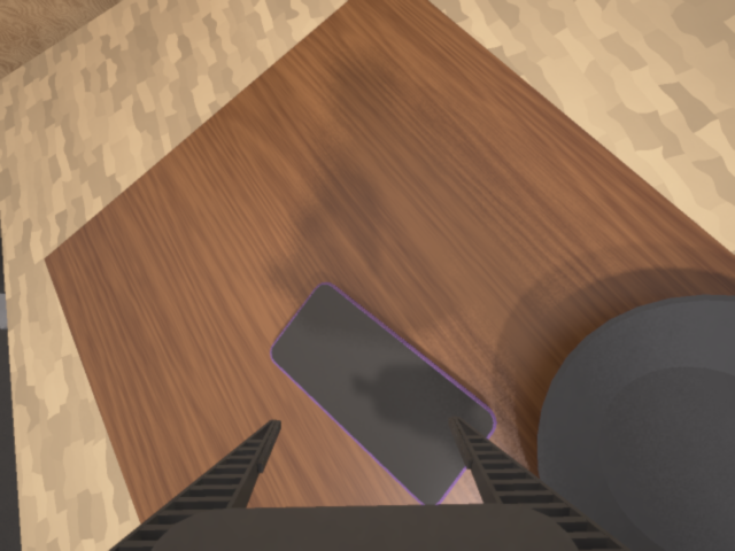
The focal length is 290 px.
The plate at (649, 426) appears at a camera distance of 164 millimeters.
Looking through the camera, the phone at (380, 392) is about 194 millimeters away.
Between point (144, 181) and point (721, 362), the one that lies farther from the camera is point (144, 181).
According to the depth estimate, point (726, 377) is 160 millimeters from the camera.
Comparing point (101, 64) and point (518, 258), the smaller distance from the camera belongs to point (518, 258).
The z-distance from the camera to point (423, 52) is 242 millimeters.
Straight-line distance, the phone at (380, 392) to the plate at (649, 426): 151 millimeters.
